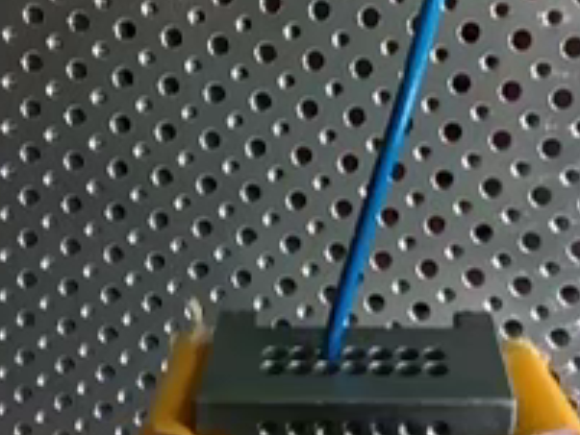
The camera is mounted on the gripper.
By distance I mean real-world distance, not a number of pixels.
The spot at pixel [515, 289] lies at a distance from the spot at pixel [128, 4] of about 20.1 centimetres.
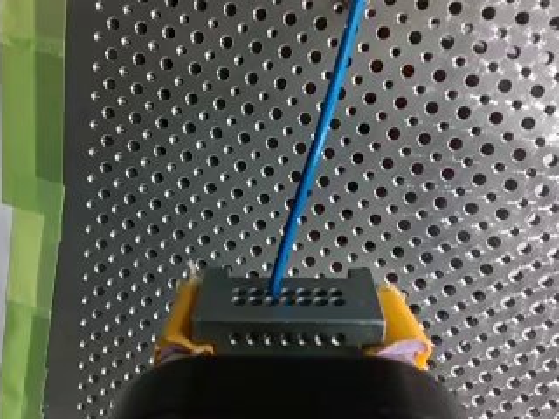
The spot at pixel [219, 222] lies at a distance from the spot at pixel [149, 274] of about 7.5 centimetres.
